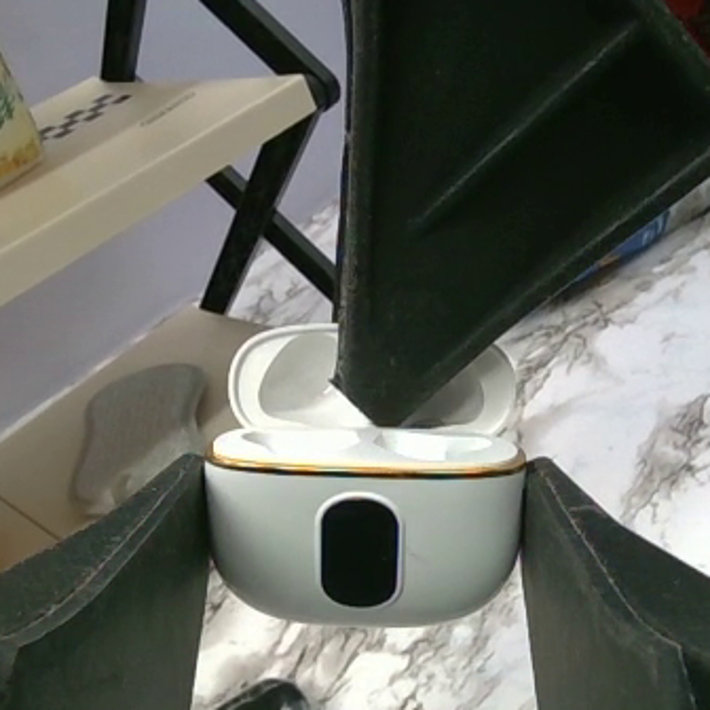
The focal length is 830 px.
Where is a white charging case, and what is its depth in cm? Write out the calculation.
Location: (349, 522)
Edge pixels: (208, 464), (519, 490)
Apparent size = sqrt((519 - 208)^2 + (490 - 464)^2) = 312 px
Actual size ≈ 5.0 cm
Distance = focal length * actual size / apparent size = 830 * 5.0 / 312 = 13.3 cm
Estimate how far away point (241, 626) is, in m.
0.468
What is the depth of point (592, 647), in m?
0.092
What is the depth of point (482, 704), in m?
0.394
